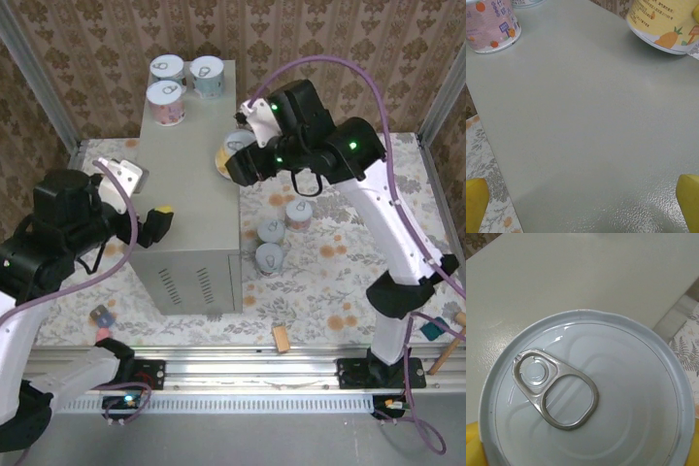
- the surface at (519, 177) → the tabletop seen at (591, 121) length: 73 millimeters
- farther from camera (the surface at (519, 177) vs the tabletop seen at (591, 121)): the tabletop seen at (591, 121)
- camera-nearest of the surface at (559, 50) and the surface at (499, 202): the surface at (559, 50)
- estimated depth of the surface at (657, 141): 144 millimeters
